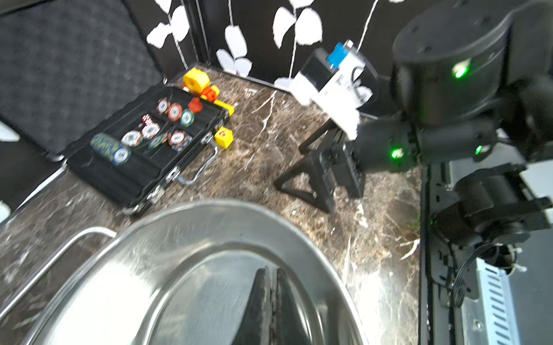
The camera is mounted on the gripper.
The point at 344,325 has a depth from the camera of 16 cm.
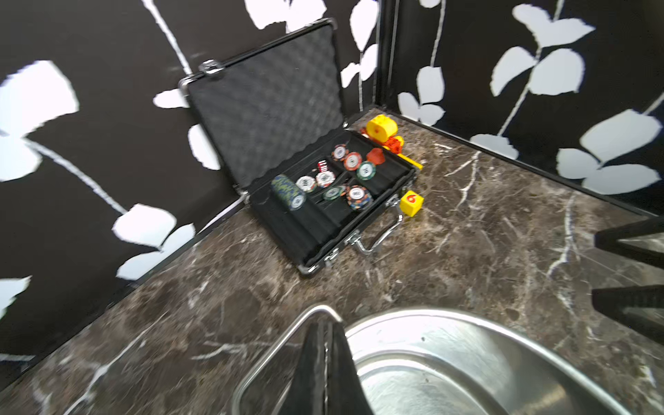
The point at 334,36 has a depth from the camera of 45 cm.
